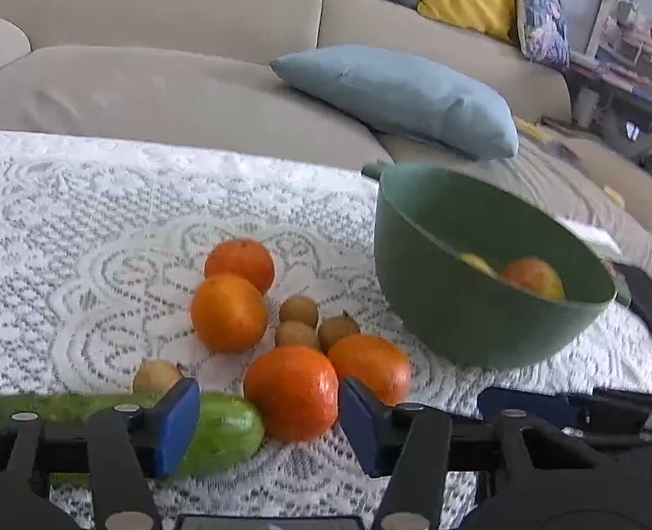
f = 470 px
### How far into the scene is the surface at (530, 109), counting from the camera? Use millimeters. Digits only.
1440

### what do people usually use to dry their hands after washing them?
a towel

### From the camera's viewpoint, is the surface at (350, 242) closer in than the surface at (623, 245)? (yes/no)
Yes.

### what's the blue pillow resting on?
the blue pillow is on the beige sofa.

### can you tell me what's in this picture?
a table with a white lace cloth holds orange fruits, small brown round ones, a long green vegetable and a green bowl with fruit in it, with black gripper parts in front and a beige sofa with pillows behind.

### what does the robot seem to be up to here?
it looks like it's sorting or picking up fruit and veg from a table, maybe to put in a container.

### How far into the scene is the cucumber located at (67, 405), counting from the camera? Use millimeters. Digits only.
152

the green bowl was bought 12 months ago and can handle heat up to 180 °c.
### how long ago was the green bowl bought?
12 months ago

